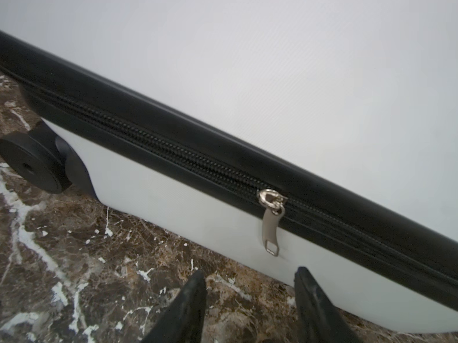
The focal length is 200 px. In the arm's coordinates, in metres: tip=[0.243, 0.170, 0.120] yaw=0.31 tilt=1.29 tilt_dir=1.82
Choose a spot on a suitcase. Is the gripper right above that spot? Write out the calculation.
Suitcase: at (312, 131)
Going straight down, the gripper lands at: (223, 327)
Offset right in the picture ≈ 0.013 m
Offset up in the picture ≈ 0.034 m
Picture right, in the arm's axes = (cos(yaw), sin(yaw)) = (cos(0.31), sin(0.31)) = (0.952, 0.305)
Picture up, in the arm's axes = (-sin(yaw), cos(yaw)) = (-0.305, 0.952)
Move = offset right * picture right + offset up * picture up = 0.013 * (0.952, 0.305) + 0.034 * (-0.305, 0.952) = (0.002, 0.036) m
Goal = tip + move = (0.243, 0.170) + (0.002, 0.036) = (0.245, 0.206) m
Distance to move = sqrt(0.002^2 + 0.036^2) = 0.036 m
Lined up (within 0.02 m)? 0.036 >= 0.02, so no
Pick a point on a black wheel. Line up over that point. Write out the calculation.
Black wheel: at (28, 150)
Going straight down, the gripper lands at: (223, 327)
Offset right in the picture ≈ -0.165 m
Offset up in the picture ≈ 0.077 m
Picture right, in the arm's axes = (cos(yaw), sin(yaw)) = (cos(0.31), sin(0.31)) = (0.952, 0.305)
Picture up, in the arm's axes = (-sin(yaw), cos(yaw)) = (-0.305, 0.952)
Move = offset right * picture right + offset up * picture up = -0.165 * (0.952, 0.305) + 0.077 * (-0.305, 0.952) = (-0.181, 0.023) m
Goal = tip + move = (0.243, 0.170) + (-0.181, 0.023) = (0.062, 0.193) m
Distance to move = sqrt((-0.181)^2 + 0.023^2) = 0.182 m
Lined up to begin with (within 0.02 m)? 0.182 >= 0.02, so no
